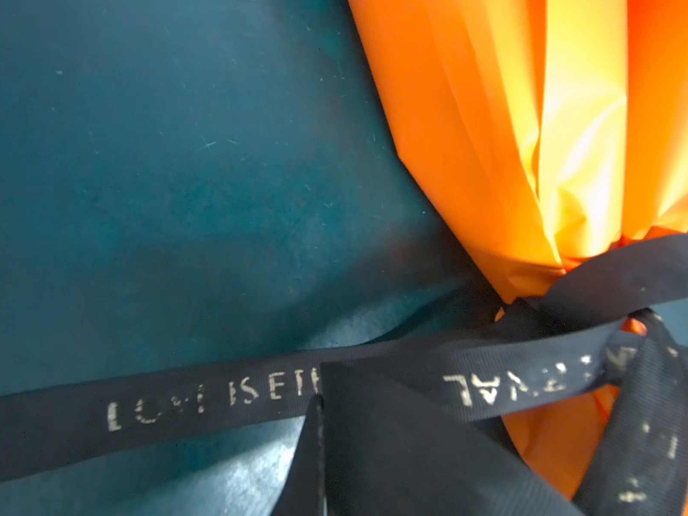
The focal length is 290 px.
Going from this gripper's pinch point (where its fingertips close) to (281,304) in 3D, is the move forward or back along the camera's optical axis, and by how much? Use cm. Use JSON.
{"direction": "forward", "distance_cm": 3.4}

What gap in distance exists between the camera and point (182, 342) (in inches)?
4.40

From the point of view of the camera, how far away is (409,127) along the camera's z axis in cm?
14.6

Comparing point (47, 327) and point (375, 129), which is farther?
point (375, 129)

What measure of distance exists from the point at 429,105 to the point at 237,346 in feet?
0.426

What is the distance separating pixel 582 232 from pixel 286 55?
15.2 cm

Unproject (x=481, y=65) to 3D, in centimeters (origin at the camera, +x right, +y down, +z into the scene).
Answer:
(5.0, -6.6, 10.7)

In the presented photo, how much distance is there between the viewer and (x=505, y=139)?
0.367 ft

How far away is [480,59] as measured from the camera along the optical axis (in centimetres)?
10.7

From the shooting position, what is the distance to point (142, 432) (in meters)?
0.094

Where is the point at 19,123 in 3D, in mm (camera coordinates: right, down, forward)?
(-121, -47, 98)

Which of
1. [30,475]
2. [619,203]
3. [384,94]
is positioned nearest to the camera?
[30,475]

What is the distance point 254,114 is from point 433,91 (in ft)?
0.268

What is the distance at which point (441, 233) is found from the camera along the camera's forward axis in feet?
0.549

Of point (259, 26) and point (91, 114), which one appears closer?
point (91, 114)

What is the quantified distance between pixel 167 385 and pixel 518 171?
5.79 inches

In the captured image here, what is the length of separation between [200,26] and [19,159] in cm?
9.0

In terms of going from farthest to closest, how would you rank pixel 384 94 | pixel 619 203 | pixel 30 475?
1. pixel 384 94
2. pixel 619 203
3. pixel 30 475

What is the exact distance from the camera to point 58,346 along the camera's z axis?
96 millimetres

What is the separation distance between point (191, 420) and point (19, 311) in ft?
0.228

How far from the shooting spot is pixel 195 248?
0.117 metres

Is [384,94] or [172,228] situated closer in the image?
[172,228]

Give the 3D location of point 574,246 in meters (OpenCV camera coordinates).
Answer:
(0.091, -0.005, 0.122)

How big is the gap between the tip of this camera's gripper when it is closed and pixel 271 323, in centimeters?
4.6

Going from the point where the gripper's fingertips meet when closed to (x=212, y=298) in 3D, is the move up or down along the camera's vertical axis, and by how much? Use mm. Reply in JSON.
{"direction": "up", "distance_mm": 33}

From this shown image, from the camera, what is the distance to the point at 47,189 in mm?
99

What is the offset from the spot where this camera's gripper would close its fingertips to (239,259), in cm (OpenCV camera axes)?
(-3.9, -4.8, 2.9)
